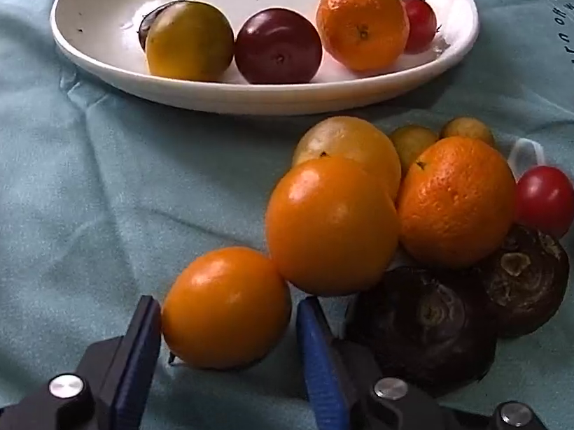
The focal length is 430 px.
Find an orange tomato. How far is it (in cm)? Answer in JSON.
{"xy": [225, 313], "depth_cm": 10.8}
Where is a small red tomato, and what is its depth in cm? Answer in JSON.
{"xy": [543, 196], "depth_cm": 13.3}
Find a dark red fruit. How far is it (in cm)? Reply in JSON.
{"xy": [279, 48], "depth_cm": 17.2}
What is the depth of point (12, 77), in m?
0.224
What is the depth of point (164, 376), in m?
0.119
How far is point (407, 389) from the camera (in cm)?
7.4
